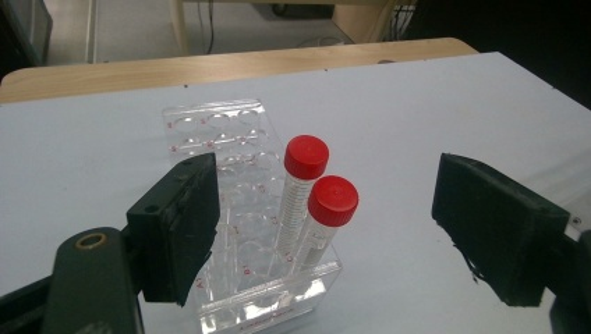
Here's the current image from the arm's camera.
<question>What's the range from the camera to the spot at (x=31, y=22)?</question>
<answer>Roughly 1.260 meters from the viewpoint.</answer>
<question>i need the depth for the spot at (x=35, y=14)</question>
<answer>Roughly 1.330 meters from the viewpoint.</answer>
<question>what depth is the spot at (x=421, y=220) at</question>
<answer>It's 0.288 meters away.</answer>
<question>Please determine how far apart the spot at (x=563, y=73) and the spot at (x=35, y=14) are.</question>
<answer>Estimated: 2.038 meters.</answer>
